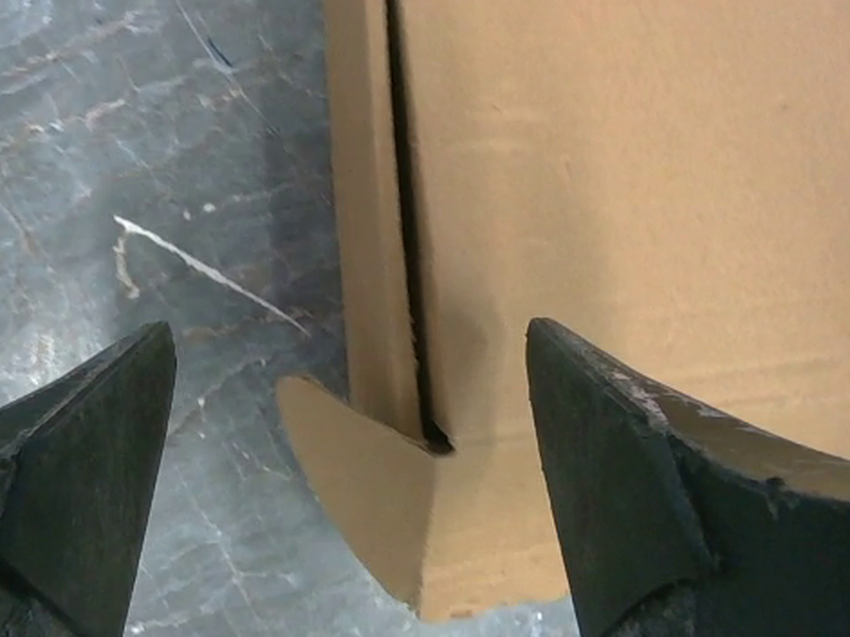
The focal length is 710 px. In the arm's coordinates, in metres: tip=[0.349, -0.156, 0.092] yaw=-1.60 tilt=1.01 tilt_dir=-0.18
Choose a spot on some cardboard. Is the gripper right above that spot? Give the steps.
Cardboard: at (623, 40)
Where the gripper would land: (287, 335)
Gap right in the picture ≈ 0.077 m
Gap up in the picture ≈ 0.075 m
Picture right, in the arm's axes = (cos(yaw), sin(yaw)) = (cos(-1.60), sin(-1.60)) = (-0.029, -1.000)
Picture up, in the arm's axes = (-sin(yaw), cos(yaw)) = (1.000, -0.029)
Move = gap right × picture right + gap up × picture up = 0.077 × (-0.029, -1.000) + 0.075 × (1.000, -0.029) = (0.073, -0.079) m
Target = tip + move = (0.349, -0.156) + (0.073, -0.079) = (0.422, -0.235) m
Distance to move = √(0.073² + (-0.079)²) = 0.108 m
Lined up (within 0.02 m)? 0.108 ≥ 0.02, so no
